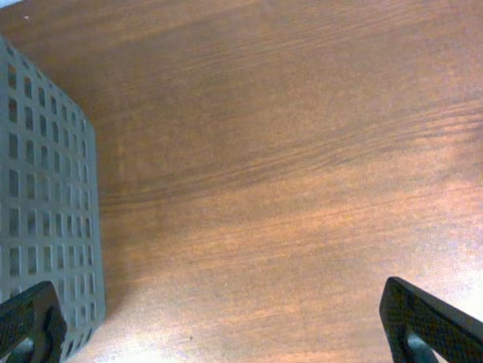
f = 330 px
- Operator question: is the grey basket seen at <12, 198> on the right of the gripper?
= no
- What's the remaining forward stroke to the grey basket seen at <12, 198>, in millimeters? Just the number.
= 189
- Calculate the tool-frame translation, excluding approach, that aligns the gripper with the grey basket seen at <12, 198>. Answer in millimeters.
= 191 left, 71 down
